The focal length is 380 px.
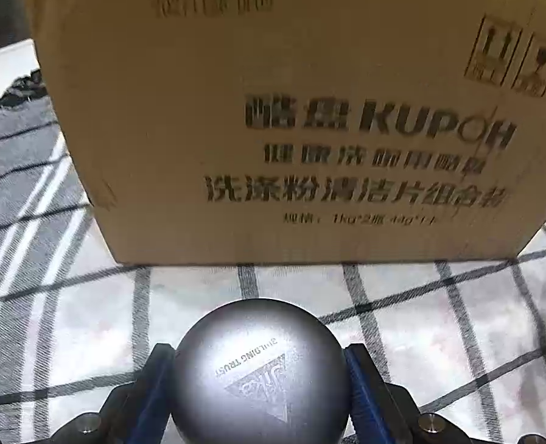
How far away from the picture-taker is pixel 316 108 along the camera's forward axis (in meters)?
0.115

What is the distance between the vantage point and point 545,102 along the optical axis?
0.357ft

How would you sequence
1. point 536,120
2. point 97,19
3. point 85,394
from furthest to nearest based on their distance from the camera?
1. point 85,394
2. point 536,120
3. point 97,19

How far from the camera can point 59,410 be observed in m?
0.130

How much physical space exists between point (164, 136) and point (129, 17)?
0.043m

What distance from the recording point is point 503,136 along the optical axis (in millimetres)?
122

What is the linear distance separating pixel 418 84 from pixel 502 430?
0.154m

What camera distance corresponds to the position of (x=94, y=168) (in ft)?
0.418

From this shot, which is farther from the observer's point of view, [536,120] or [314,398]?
[536,120]

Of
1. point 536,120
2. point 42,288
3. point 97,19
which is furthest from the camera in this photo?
point 42,288

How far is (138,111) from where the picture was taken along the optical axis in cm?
11.1

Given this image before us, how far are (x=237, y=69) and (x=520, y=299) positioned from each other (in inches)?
7.49

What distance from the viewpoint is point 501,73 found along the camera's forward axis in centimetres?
10.2

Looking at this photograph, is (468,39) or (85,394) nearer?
(468,39)

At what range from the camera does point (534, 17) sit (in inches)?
3.34

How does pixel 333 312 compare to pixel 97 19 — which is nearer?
pixel 97 19

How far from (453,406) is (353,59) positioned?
147mm

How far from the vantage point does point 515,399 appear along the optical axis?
140 millimetres

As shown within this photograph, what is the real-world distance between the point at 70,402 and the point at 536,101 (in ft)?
0.743

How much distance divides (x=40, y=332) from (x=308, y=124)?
15.7cm

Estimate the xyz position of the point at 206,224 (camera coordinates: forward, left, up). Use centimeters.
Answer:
(15.6, 2.8, -0.1)

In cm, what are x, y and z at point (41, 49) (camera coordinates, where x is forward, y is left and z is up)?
(8.9, 6.9, 5.4)

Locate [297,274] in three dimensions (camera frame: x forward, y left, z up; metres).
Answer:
(0.183, -0.012, -0.026)
